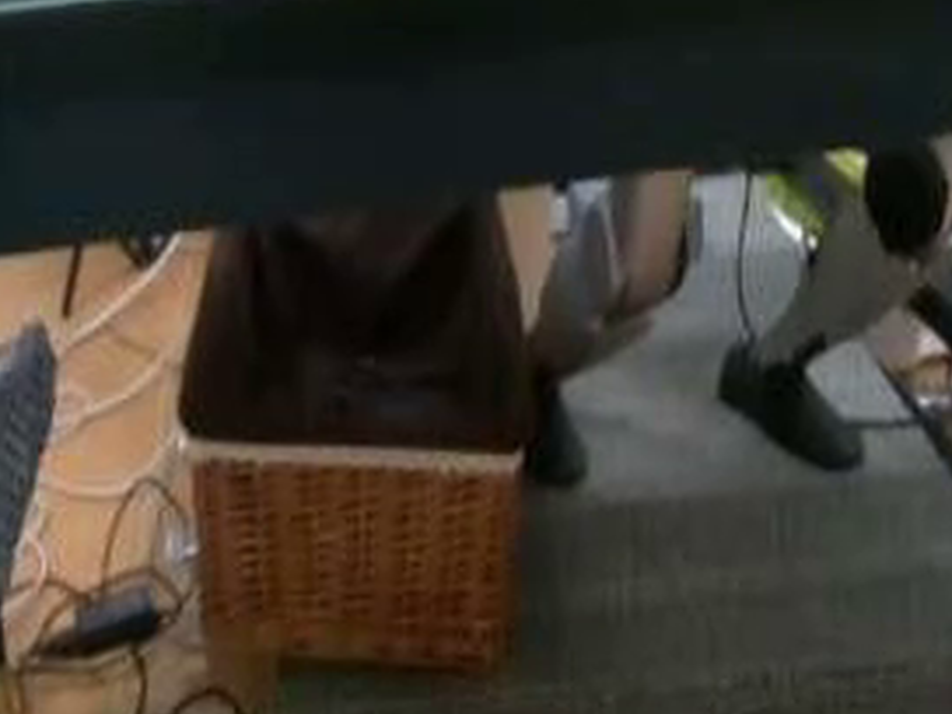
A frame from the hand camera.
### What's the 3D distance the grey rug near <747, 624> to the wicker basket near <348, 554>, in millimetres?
About 410 mm.

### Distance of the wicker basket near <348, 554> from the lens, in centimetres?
Approximately 107.4 cm.

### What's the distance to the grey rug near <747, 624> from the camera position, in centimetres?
Approximately 114.7 cm.

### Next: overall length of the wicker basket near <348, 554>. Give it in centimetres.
Best guess, 29.5 cm.

